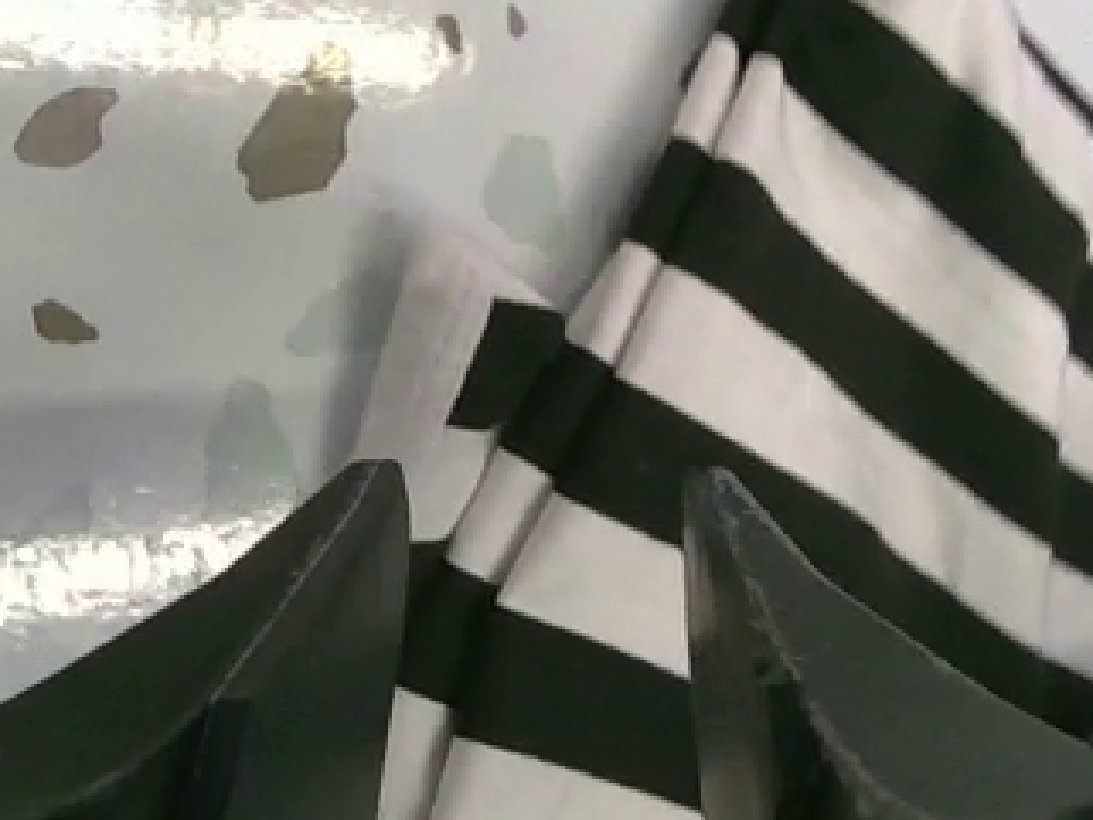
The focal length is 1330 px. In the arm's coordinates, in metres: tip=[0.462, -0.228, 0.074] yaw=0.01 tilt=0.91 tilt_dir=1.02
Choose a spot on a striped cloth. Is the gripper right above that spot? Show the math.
Striped cloth: pixel (900, 294)
Going straight down, the gripper lands at: (325, 399)
Error right in the picture: about 0.102 m
Error up in the picture: about 0.011 m
Picture right, in the arm's axes = (cos(yaw), sin(yaw)) = (cos(0.01), sin(0.01)) = (1.000, 0.010)
Picture up, in the arm's axes = (-sin(yaw), cos(yaw)) = (-0.010, 1.000)
Move = error right * picture right + error up * picture up = 0.102 * (1.000, 0.010) + 0.011 * (-0.010, 1.000) = (0.102, 0.012) m
Goal = tip + move = (0.462, -0.228) + (0.102, 0.012) = (0.564, -0.216) m
Distance to move = sqrt(0.102^2 + 0.012^2) = 0.103 m
Lined up (within 0.02 m)? 0.103 >= 0.02, so no
